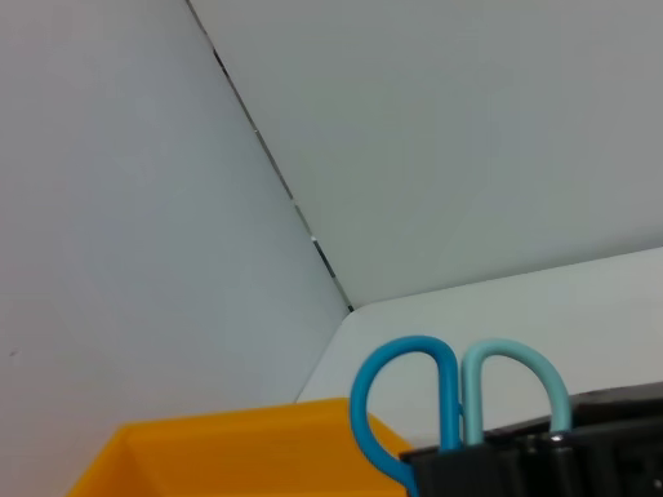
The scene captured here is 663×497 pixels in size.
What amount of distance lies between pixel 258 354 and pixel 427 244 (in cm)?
17.5

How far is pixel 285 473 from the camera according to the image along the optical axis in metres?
0.444

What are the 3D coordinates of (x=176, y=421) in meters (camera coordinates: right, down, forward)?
(-0.093, 0.104, 0.468)

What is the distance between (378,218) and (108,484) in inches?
12.71

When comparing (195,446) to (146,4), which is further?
(146,4)

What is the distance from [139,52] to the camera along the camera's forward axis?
580mm

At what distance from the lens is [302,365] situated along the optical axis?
2.204ft

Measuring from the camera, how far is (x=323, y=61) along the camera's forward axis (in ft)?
2.043

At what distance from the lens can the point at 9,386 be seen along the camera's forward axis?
1.449 feet

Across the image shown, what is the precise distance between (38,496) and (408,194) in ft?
1.207

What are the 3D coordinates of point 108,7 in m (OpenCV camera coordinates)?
(-0.161, -0.174, 0.563)

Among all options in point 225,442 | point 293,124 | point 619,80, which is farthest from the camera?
point 293,124

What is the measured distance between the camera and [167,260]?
563 mm

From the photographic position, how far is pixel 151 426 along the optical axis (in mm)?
477

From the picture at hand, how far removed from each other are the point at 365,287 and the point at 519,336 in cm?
18.1

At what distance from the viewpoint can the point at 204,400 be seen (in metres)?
0.567

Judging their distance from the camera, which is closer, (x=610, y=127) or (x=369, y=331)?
(x=610, y=127)

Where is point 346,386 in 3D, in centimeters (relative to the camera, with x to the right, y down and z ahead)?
(1.2, 11.1, 63.1)

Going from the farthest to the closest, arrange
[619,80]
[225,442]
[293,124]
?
[293,124], [619,80], [225,442]

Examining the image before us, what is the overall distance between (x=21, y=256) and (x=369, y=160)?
0.300 m

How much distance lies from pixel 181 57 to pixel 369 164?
6.92 inches

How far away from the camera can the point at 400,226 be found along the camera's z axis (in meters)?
0.681

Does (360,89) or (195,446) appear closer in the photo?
(195,446)
